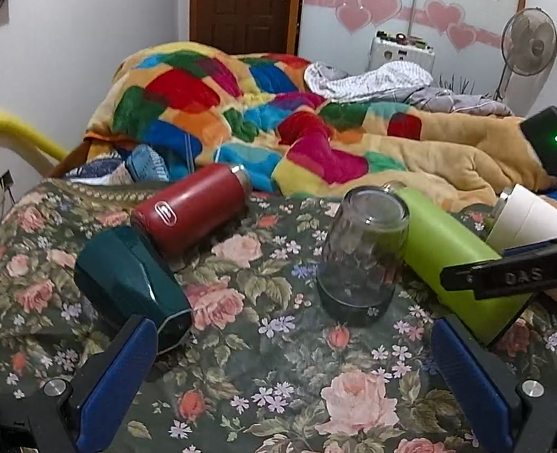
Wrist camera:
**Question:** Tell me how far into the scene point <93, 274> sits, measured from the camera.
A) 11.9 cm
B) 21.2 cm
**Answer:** B

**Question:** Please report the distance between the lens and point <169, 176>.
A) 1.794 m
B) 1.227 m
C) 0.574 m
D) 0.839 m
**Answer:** C

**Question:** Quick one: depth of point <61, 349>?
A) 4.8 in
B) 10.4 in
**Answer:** B

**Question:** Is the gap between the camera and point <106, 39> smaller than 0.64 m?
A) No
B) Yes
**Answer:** A

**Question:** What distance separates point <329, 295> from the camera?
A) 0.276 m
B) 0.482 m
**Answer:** A

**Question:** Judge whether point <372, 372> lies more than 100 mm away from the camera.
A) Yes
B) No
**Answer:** A

